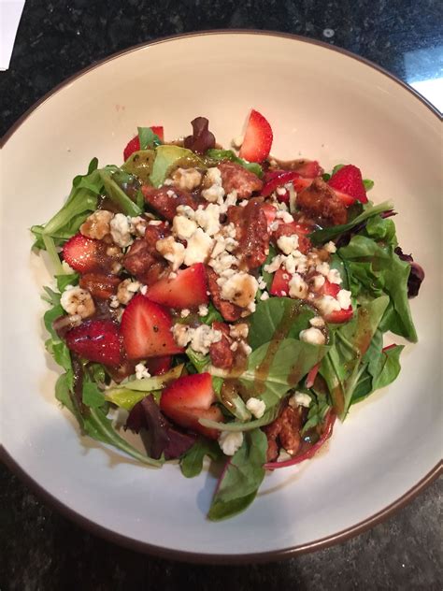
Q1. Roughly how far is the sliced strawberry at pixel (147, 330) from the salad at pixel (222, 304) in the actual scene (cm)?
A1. 3.8 cm.

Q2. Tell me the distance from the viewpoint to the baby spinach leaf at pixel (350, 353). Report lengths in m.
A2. 0.360 m.

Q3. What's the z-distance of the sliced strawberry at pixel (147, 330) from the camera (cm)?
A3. 35.5 cm.

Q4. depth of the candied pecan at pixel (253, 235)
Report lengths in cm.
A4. 36.0 cm.

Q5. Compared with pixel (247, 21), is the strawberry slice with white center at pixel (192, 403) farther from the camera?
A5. No.

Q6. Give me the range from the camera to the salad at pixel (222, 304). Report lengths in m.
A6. 0.356 m.

